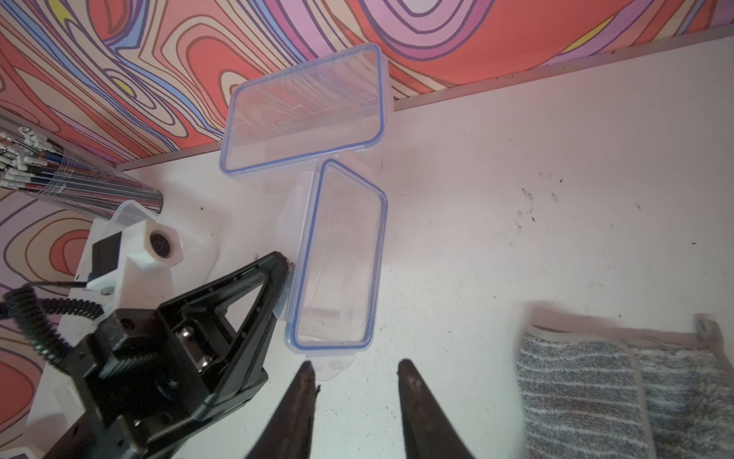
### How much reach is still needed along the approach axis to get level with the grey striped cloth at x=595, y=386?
8.5 cm

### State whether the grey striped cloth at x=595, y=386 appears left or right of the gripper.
Right

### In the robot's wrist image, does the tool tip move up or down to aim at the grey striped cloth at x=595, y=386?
Down

